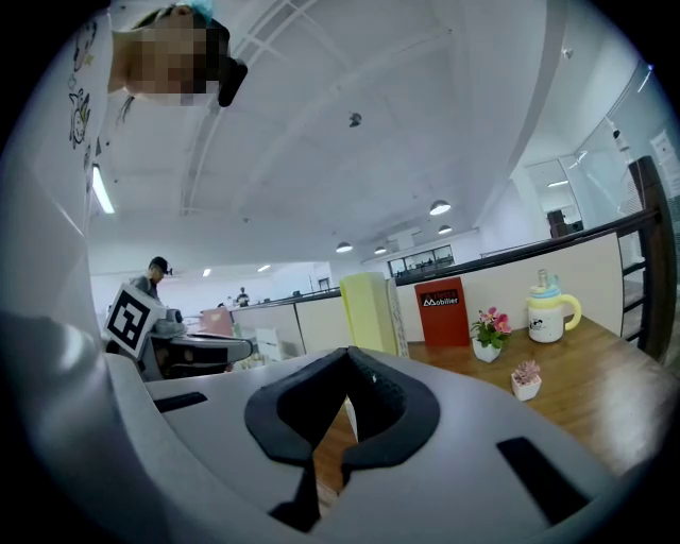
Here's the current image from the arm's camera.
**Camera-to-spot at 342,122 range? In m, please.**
Close to 2.09m.

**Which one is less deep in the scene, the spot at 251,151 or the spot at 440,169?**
Should be the spot at 251,151.

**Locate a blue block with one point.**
I don't see a blue block.

